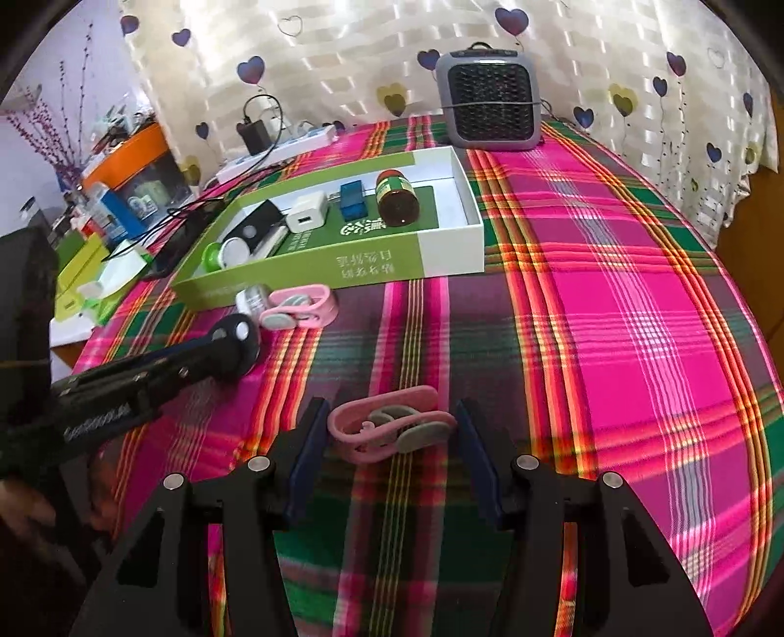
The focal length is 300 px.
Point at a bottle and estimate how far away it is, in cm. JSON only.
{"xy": [398, 204], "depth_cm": 21.1}
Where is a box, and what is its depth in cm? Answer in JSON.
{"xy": [371, 253], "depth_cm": 17.1}
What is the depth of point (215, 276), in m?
0.19
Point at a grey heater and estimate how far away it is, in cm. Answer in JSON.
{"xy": [488, 89], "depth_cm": 24.1}
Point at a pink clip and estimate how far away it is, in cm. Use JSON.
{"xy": [363, 443], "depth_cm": 10.6}
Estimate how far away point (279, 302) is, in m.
0.19
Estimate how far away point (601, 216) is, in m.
0.19
